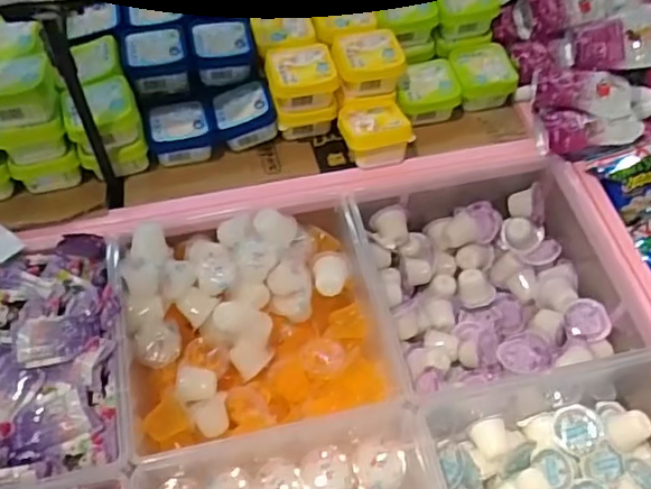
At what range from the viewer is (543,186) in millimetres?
780

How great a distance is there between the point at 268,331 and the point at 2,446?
265 millimetres

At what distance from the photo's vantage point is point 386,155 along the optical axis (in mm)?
734

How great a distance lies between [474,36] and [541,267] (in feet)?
0.955

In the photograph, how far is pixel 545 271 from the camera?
2.523 ft

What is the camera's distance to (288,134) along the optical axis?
77.5 centimetres

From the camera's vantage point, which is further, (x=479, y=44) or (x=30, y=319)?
(x=479, y=44)

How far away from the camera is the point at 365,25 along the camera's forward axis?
2.546 feet

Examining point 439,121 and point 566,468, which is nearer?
point 566,468

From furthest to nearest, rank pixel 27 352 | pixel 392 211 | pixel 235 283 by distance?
1. pixel 392 211
2. pixel 235 283
3. pixel 27 352

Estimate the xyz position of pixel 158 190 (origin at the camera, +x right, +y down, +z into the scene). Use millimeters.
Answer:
(-185, -60, 735)

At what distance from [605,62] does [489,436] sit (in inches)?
17.47

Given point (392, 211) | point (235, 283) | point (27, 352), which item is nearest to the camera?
point (27, 352)

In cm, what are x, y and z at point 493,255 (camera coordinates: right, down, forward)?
(20.1, 1.3, 79.7)

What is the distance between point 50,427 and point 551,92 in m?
0.623

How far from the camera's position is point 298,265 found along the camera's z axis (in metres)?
0.697

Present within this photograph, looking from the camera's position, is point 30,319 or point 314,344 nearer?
point 30,319

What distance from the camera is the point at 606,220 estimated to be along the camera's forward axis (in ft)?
2.342

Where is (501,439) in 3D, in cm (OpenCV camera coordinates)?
(17.4, 19.2, 65.9)

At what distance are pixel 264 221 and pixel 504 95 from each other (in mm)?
336

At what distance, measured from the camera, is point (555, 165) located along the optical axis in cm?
75.0

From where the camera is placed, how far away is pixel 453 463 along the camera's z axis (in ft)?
2.182

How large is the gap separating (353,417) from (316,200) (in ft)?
0.773
